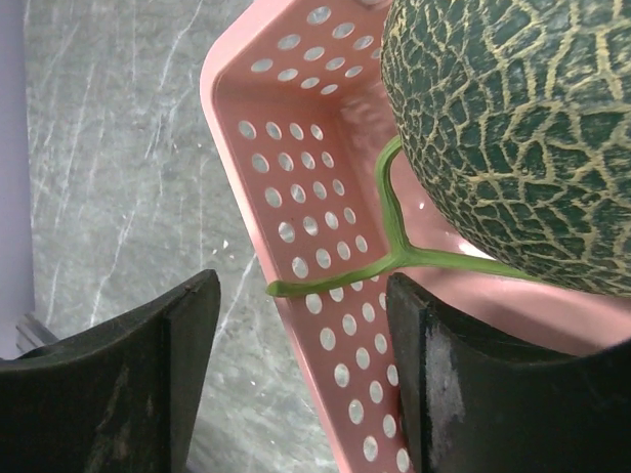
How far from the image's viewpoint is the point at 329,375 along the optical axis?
152 millimetres

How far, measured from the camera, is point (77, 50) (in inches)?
13.82

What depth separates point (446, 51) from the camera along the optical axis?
0.074 metres

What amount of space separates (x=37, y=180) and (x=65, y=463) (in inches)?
18.44

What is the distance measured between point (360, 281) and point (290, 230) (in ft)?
0.122

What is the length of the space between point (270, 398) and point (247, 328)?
5.2 centimetres

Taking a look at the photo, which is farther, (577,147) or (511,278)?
(511,278)

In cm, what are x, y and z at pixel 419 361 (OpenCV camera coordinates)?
(2.7, 3.2, 10.3)

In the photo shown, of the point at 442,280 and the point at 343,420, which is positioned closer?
the point at 343,420

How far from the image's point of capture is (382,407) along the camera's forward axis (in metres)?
0.165

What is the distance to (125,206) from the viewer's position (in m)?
0.347

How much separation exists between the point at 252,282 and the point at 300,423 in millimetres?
100

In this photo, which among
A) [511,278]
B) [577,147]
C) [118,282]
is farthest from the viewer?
[118,282]

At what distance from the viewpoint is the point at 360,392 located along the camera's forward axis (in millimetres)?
159

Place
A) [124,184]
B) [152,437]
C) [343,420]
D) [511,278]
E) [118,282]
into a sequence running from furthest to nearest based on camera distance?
[118,282], [124,184], [511,278], [343,420], [152,437]

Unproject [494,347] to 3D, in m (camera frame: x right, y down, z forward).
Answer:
(0.034, 0.021, 0.077)

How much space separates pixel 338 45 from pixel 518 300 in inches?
5.28

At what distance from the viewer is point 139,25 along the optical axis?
29.7 cm

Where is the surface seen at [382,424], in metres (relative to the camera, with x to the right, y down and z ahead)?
(0.027, 0.075, 0.161)

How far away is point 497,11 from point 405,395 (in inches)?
3.96

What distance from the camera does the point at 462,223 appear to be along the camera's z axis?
3.76 inches

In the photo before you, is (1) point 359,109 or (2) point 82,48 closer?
(1) point 359,109

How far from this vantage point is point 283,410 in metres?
0.278
